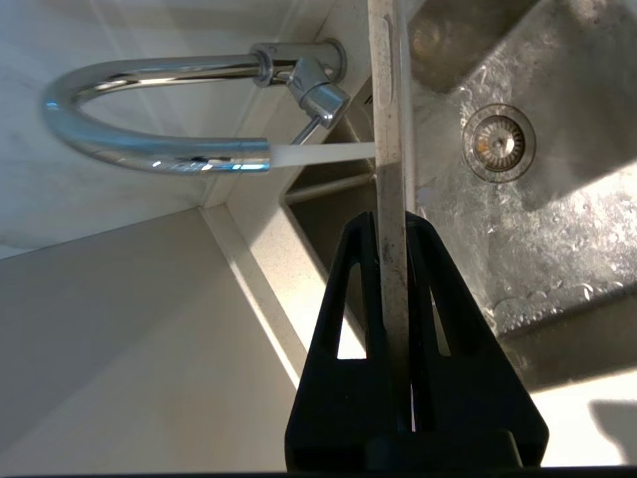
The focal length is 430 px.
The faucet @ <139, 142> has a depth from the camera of 11.3 inches.
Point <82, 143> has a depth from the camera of 11.4 inches.
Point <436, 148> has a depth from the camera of 30.5 inches.
